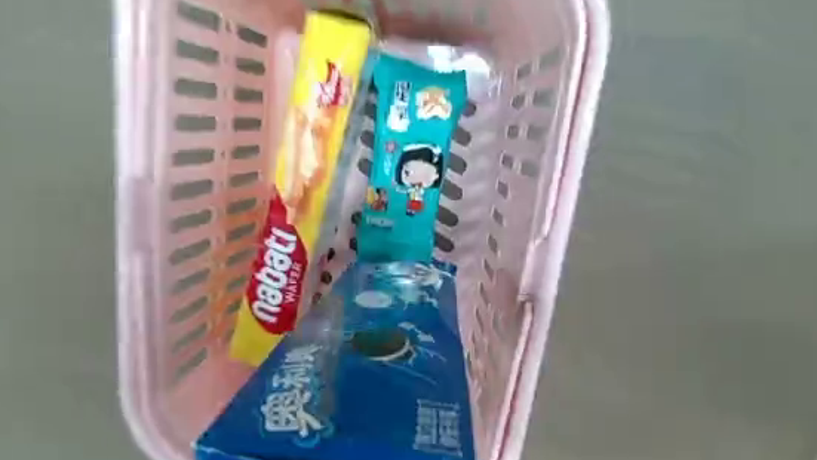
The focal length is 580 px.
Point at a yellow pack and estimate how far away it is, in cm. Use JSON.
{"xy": [334, 49], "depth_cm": 28.3}
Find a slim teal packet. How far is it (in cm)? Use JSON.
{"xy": [423, 101], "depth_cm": 34.4}
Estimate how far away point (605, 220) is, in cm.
38.7
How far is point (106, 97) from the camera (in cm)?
39.4
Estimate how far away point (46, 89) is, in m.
0.40
